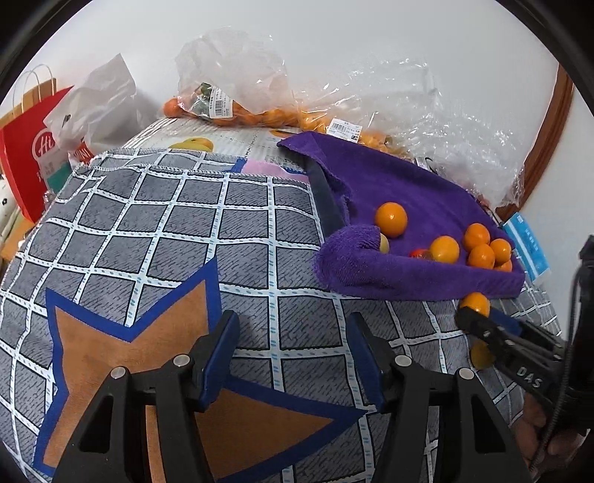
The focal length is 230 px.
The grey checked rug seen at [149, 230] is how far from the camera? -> The depth is 5.6 in.
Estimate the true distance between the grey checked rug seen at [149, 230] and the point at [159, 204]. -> 1.3 in or so.
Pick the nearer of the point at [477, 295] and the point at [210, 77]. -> It looks like the point at [477, 295] is nearer.
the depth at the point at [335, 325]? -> Estimated at 5.2 in.
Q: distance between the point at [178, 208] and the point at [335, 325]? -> About 5.8 in.
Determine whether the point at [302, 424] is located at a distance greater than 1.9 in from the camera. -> Yes
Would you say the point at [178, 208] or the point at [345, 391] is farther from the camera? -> The farther one is the point at [178, 208].
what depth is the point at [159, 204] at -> Depth: 6.4 in.
